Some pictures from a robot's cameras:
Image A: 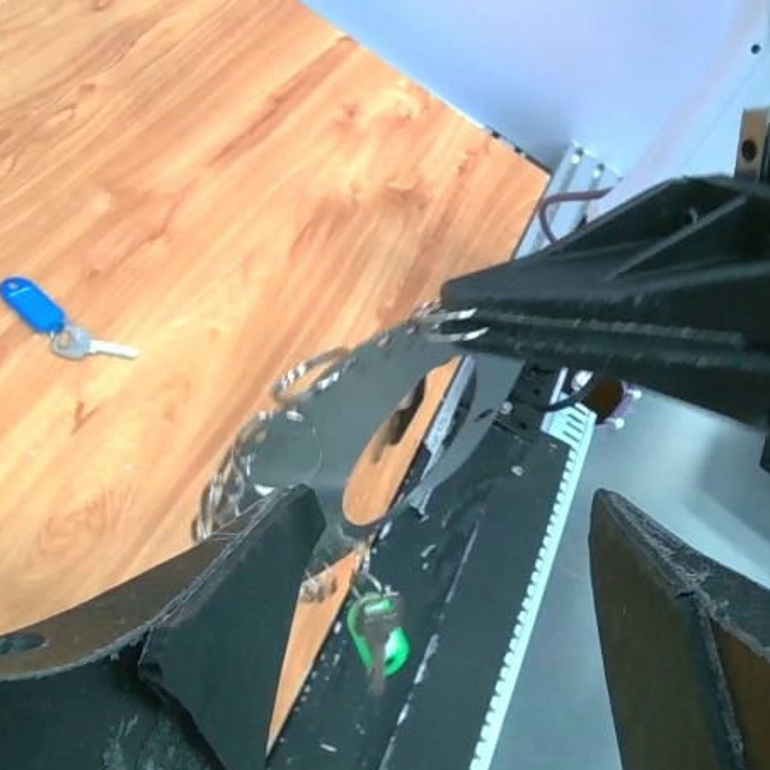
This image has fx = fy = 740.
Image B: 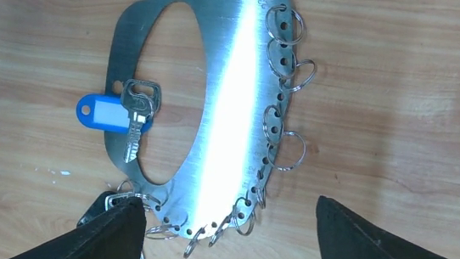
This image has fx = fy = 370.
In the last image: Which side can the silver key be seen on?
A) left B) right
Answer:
A
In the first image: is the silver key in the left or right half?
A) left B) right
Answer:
A
